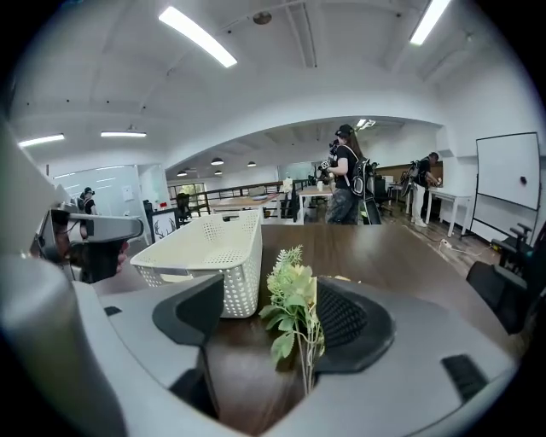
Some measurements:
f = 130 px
1. Which has more distance from the camera: the spot at (287, 114) or the spot at (325, 322)?
spot at (287, 114)
2. Please tell me the depth of the spot at (270, 108) as seen from the camera. Give it in metres. Number only.
2.24
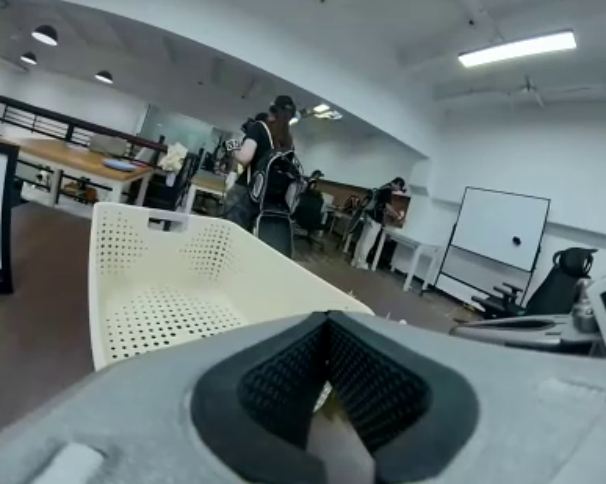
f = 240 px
3. Which has more distance from the camera: the spot at (451, 295) or the spot at (387, 292)?
spot at (451, 295)
4. Please tell me the depth of the spot at (464, 332) as seen from the camera. Give it in metres. Number only.
0.18
